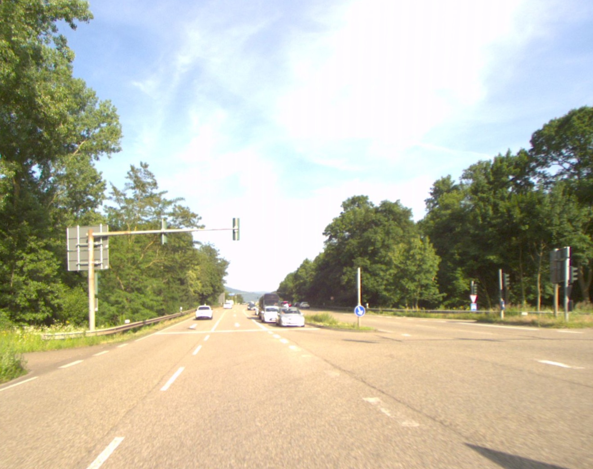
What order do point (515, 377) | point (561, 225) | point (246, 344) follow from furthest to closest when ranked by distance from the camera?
point (561, 225) → point (246, 344) → point (515, 377)

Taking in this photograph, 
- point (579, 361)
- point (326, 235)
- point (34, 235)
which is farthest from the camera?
point (326, 235)

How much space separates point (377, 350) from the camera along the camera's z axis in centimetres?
1356

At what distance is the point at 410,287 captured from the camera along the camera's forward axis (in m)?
54.9

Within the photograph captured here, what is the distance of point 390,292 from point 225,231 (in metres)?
40.1

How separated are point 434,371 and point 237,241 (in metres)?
13.1

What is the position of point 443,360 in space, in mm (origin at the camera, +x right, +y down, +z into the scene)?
(3844, 3391, 11106)

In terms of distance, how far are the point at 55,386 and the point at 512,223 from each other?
52.2 metres

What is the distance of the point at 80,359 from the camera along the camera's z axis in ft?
43.4

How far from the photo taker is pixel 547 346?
14.1 meters

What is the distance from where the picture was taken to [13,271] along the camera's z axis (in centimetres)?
3187

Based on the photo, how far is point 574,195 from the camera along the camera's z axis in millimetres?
47592

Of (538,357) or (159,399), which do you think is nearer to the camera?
(159,399)

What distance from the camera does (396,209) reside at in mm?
66608

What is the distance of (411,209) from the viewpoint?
6464 centimetres

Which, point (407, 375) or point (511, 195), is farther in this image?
point (511, 195)

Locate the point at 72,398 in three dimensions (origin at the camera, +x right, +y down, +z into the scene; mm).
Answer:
(-4466, 3186, 7147)

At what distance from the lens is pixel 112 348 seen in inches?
665

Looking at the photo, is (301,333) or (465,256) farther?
(465,256)

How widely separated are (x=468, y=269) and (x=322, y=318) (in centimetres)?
3456

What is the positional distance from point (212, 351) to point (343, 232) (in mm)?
60309

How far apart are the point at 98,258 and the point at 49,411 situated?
15.2 meters

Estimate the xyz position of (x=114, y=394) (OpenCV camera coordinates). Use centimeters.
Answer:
(-375, 321, 749)
